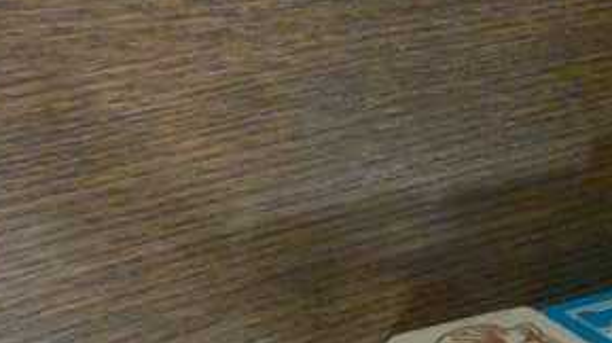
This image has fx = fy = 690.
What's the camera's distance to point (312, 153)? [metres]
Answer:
The camera is separated from point (312, 153) by 0.111 m.
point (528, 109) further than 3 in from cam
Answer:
Yes
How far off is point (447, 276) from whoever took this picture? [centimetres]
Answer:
Measured from the camera, point (447, 276) is 11.8 cm away.
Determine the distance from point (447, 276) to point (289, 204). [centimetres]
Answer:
Going straight from point (447, 276) to point (289, 204) covers 3.1 cm.
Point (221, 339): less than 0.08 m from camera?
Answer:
No
